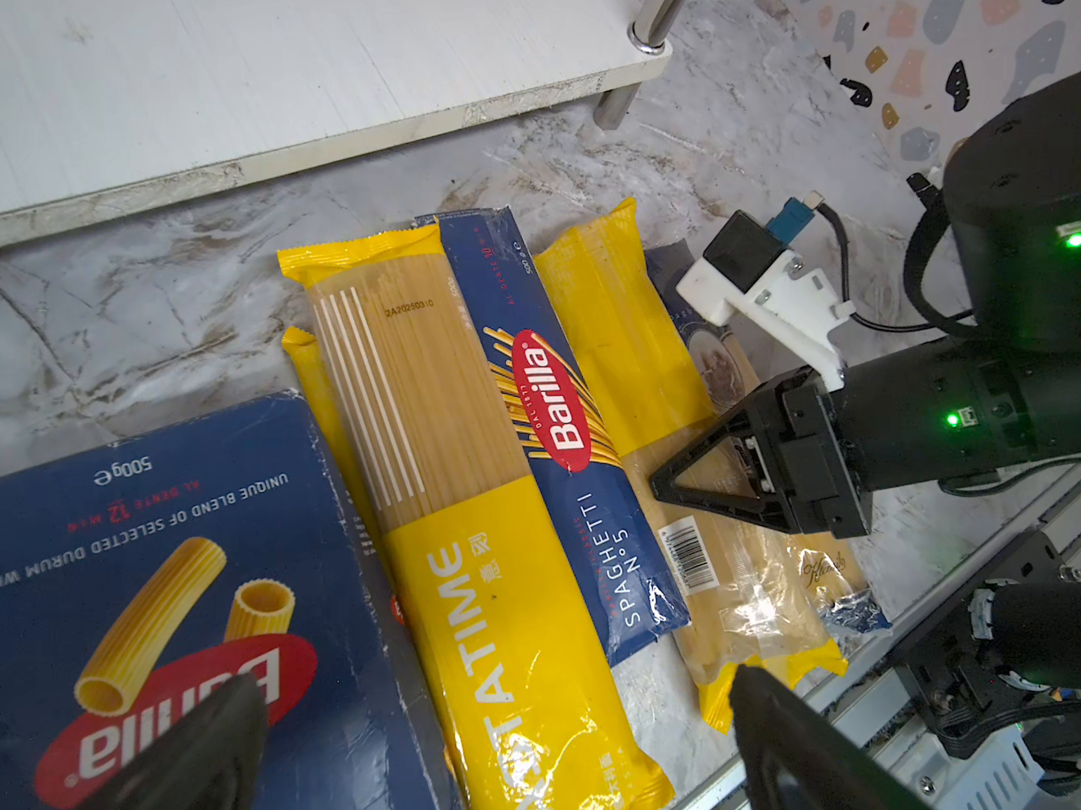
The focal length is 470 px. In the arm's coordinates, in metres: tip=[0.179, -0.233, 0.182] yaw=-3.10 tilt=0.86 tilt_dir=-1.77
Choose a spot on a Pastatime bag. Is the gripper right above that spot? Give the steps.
Pastatime bag: at (475, 574)
Spot straight below the gripper: (423, 653)
Offset right in the picture: about 0.022 m
Offset up in the picture: about 0.031 m
Picture right, in the arm's axes = (cos(yaw), sin(yaw)) = (cos(-3.10), sin(-3.10)) = (-0.999, -0.042)
Picture up, in the arm's axes = (-sin(yaw), cos(yaw)) = (0.042, -0.999)
Move = offset right * picture right + offset up * picture up = 0.022 * (-0.999, -0.042) + 0.031 * (0.042, -0.999) = (-0.021, -0.032) m
Goal = tip + move = (0.179, -0.233) + (-0.021, -0.032) = (0.158, -0.265) m
Distance to move = sqrt((-0.021)^2 + (-0.032)^2) = 0.038 m
Lined up (within 0.02 m)? 0.038 >= 0.02, so no
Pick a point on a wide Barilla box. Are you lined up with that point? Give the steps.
Wide Barilla box: at (126, 574)
Spot straight below the gripper: (423, 653)
Offset right in the picture: about -0.110 m
Offset up in the picture: about 0.027 m
Picture right, in the arm's axes = (cos(yaw), sin(yaw)) = (cos(-3.10), sin(-3.10)) = (-0.999, -0.042)
Picture up, in the arm's axes = (-sin(yaw), cos(yaw)) = (0.042, -0.999)
Move = offset right * picture right + offset up * picture up = -0.110 * (-0.999, -0.042) + 0.027 * (0.042, -0.999) = (0.111, -0.022) m
Goal = tip + move = (0.179, -0.233) + (0.111, -0.022) = (0.290, -0.255) m
Distance to move = sqrt(0.111^2 + (-0.022)^2) = 0.113 m
Lined up (within 0.02 m)? 0.113 >= 0.02, so no
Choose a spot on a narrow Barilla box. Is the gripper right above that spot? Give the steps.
Narrow Barilla box: at (557, 441)
Spot straight below the gripper: (423, 653)
Offset right in the picture: about 0.070 m
Offset up in the picture: about 0.099 m
Picture right, in the arm's axes = (cos(yaw), sin(yaw)) = (cos(-3.10), sin(-3.10)) = (-0.999, -0.042)
Picture up, in the arm's axes = (-sin(yaw), cos(yaw)) = (0.042, -0.999)
Move = offset right * picture right + offset up * picture up = 0.070 * (-0.999, -0.042) + 0.099 * (0.042, -0.999) = (-0.066, -0.102) m
Goal = tip + move = (0.179, -0.233) + (-0.066, -0.102) = (0.113, -0.335) m
Distance to move = sqrt((-0.066)^2 + (-0.102)^2) = 0.121 m
Lined up (within 0.02 m)? 0.121 >= 0.02, so no
